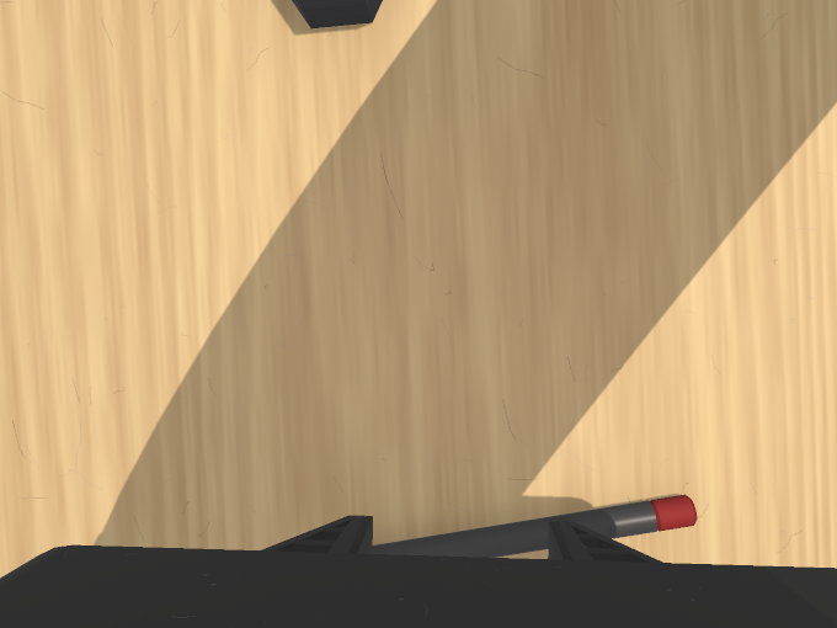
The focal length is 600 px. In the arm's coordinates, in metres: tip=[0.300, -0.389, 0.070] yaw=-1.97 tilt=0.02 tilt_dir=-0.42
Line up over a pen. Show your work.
Pen: at (537, 530)
Where the gripper would land: (460, 499)
Offset right in the picture ≈ 0.022 m
Offset up in the picture ≈ -0.006 m
Picture right, in the arm's axes = (cos(yaw), sin(yaw)) = (cos(-1.97), sin(-1.97)) = (-0.389, -0.921)
Picture up, in the arm's axes = (-sin(yaw), cos(yaw)) = (0.921, -0.389)
Move = offset right * picture right + offset up * picture up = 0.022 * (-0.389, -0.921) + (-0.006) * (0.921, -0.389) = (-0.014, -0.018) m
Target = tip + move = (0.300, -0.389) + (-0.014, -0.018) = (0.286, -0.407) m
Distance to move = sqrt((-0.014)^2 + (-0.018)^2) = 0.023 m
Lined up to begin with (within 0.02 m)? 0.023 >= 0.02, so no
